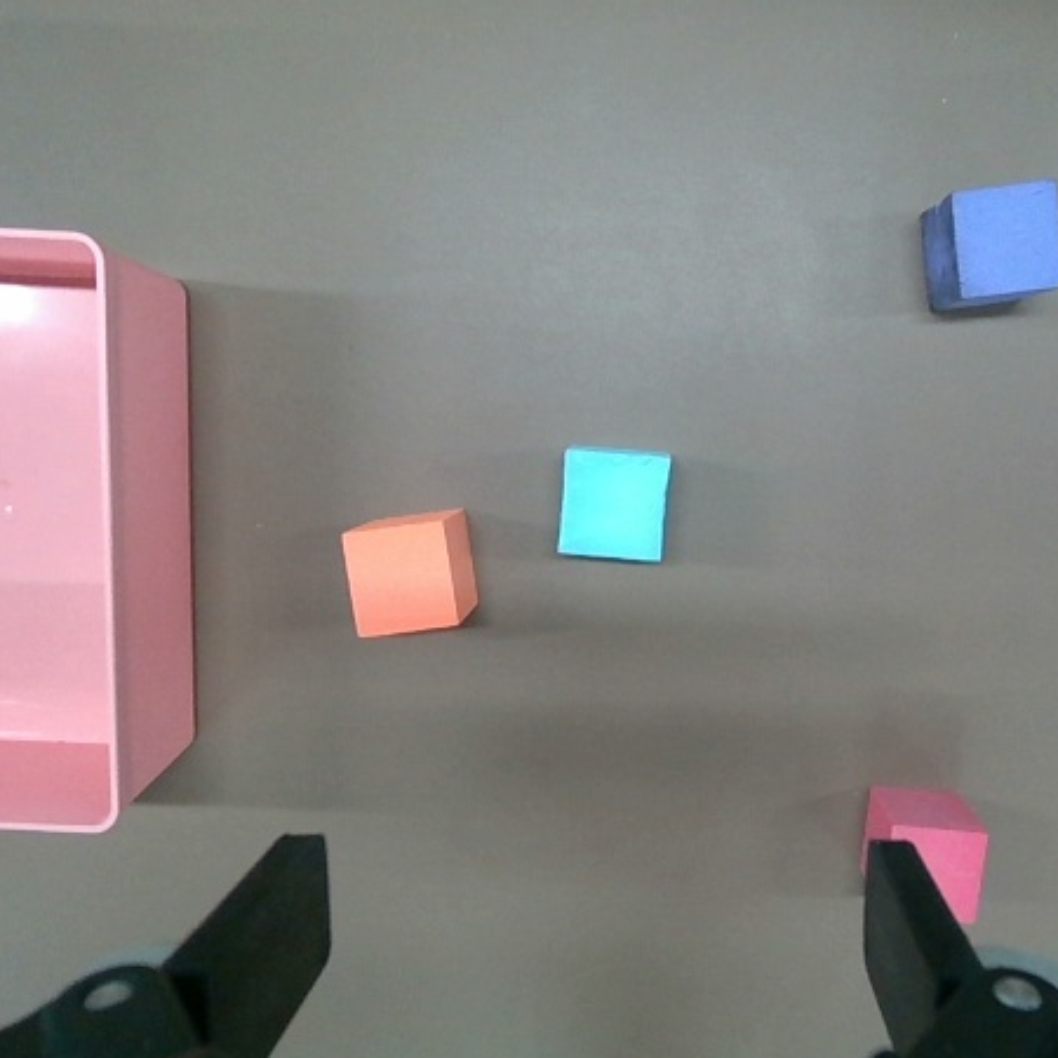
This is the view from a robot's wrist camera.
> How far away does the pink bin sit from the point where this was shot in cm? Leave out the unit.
52.6
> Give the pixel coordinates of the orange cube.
(410, 574)
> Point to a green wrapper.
not in view
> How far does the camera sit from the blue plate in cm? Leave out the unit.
not in frame
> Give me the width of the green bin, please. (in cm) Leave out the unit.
not in view
